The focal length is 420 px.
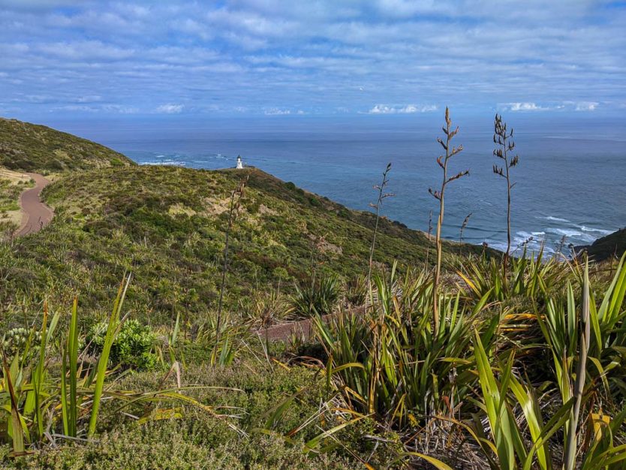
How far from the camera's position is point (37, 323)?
6449 millimetres

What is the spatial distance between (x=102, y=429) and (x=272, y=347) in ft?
8.53

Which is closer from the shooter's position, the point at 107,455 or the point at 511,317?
the point at 107,455

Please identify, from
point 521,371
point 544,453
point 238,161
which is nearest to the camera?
point 544,453

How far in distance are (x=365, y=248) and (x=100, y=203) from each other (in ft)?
52.9

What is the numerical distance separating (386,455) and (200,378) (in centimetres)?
145

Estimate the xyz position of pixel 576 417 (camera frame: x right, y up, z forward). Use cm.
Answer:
(82, -57, 131)

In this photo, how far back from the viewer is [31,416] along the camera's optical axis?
2242 mm

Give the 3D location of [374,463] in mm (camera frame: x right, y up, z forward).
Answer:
(314, -1172, 2162)

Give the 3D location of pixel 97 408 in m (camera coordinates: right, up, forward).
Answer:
(-1.08, -0.87, 2.12)

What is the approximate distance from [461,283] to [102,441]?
488 centimetres

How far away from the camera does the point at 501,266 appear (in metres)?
5.32

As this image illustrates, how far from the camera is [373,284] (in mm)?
7766

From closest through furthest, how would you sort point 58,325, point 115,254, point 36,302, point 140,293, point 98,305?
point 58,325 < point 36,302 < point 98,305 < point 140,293 < point 115,254

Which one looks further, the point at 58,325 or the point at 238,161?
the point at 238,161

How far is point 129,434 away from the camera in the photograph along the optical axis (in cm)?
195

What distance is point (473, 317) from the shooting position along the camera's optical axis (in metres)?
3.12

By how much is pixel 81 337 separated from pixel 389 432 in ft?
12.4

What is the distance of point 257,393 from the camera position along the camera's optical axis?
273 cm

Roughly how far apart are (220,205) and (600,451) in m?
26.5

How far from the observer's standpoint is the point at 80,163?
42.7 meters

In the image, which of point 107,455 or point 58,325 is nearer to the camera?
point 107,455

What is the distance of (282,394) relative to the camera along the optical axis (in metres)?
2.74
